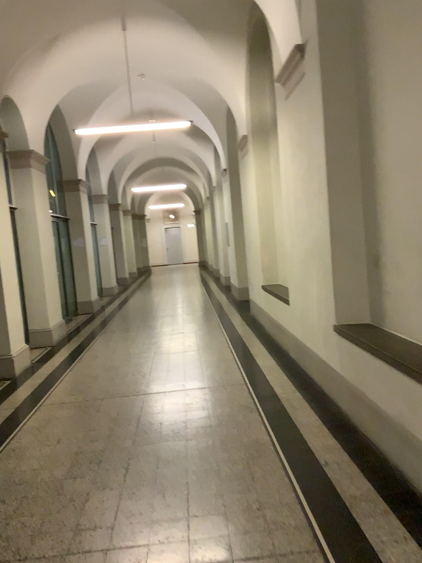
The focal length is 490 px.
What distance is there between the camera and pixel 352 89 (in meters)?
3.67

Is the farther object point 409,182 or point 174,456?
point 174,456

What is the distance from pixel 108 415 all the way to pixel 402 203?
9.60 ft

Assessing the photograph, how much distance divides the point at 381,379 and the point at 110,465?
1874 millimetres

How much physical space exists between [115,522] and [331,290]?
2.33 m

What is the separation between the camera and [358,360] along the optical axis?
3.49 m

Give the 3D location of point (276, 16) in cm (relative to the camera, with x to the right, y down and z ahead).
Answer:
(58, -235, 427)

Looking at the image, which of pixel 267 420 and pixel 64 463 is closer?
pixel 64 463

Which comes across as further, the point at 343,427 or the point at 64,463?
the point at 343,427

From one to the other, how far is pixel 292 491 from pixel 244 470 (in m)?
0.38

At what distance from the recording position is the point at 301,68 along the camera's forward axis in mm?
4168

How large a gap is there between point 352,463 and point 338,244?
1.65m

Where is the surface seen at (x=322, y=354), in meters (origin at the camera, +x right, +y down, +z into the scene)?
(1.00, 0.65, 4.39)

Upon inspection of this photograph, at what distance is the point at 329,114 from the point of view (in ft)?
12.3

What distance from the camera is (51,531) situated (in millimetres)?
2593

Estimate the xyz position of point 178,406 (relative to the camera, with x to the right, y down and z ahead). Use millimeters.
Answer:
(-285, 1105, 4323)

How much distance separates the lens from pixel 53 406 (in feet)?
15.2

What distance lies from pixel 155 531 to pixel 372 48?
331 cm

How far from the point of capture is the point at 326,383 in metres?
4.37

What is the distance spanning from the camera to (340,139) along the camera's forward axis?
3.75 metres

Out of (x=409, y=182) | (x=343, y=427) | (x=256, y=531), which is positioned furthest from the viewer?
(x=343, y=427)

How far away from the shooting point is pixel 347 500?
104 inches

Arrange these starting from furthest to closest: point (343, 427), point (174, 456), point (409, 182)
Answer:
1. point (343, 427)
2. point (174, 456)
3. point (409, 182)
